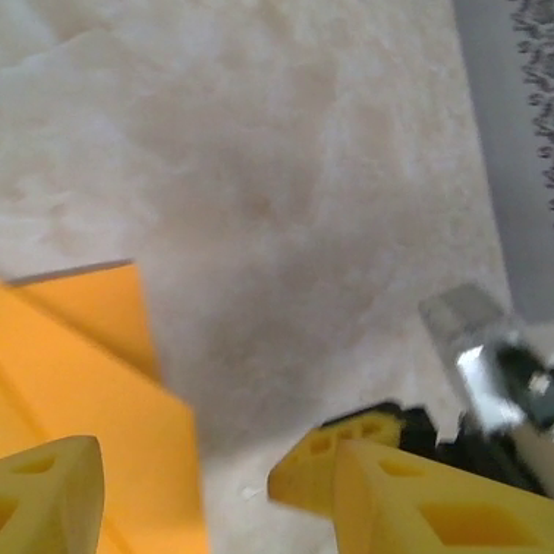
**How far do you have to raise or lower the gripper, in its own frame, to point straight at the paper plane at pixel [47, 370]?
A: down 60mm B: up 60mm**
A

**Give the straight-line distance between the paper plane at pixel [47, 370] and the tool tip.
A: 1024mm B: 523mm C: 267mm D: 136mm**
D

